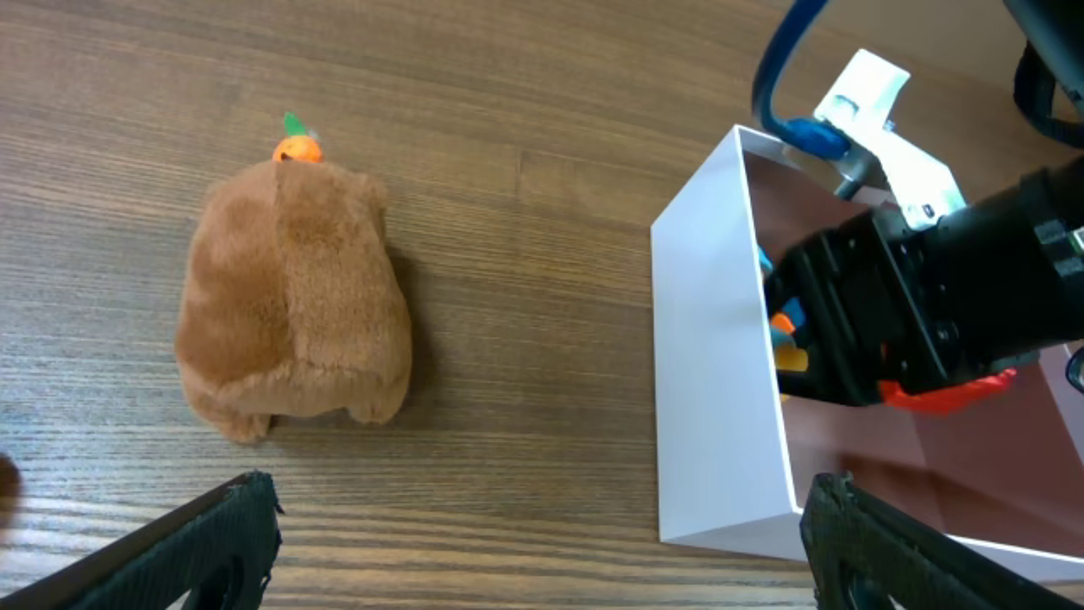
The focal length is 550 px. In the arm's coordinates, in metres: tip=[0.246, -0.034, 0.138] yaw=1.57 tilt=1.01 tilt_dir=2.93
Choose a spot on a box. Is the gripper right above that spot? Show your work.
Box: at (976, 468)
Going straight down, the gripper lands at: (422, 566)
Error right in the image ≈ 0.290 m
Error up in the image ≈ 0.053 m
Image right, in the arm's axes = (cos(yaw), sin(yaw)) = (cos(1.57), sin(1.57)) = (0.001, 1.000)
Image up, in the arm's axes = (-sin(yaw), cos(yaw)) = (-1.000, 0.001)
Move = error right × image right + error up × image up = 0.290 × (0.001, 1.000) + 0.053 × (-1.000, 0.001) = (-0.053, 0.290) m
Goal = tip + move = (0.246, -0.034) + (-0.053, 0.290) = (0.193, 0.256) m
Length of the move = √((-0.053)² + 0.290²) = 0.295 m
Lined up (within 0.02 m)? 0.295 ≥ 0.02, so no
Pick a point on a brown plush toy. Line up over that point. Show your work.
Brown plush toy: at (295, 319)
Going straight down, the gripper lands at: (422, 566)
Error right in the image ≈ -0.057 m
Error up in the image ≈ 0.064 m
Image right, in the arm's axes = (cos(yaw), sin(yaw)) = (cos(1.57), sin(1.57)) = (0.001, 1.000)
Image up, in the arm's axes = (-sin(yaw), cos(yaw)) = (-1.000, 0.001)
Move = error right × image right + error up × image up = -0.057 × (0.001, 1.000) + 0.064 × (-1.000, 0.001) = (-0.064, -0.057) m
Goal = tip + move = (0.246, -0.034) + (-0.064, -0.057) = (0.182, -0.091) m
Length of the move = √((-0.064)² + (-0.057)²) = 0.086 m
Lined up before moving (within 0.02 m)? 0.086 ≥ 0.02, so no
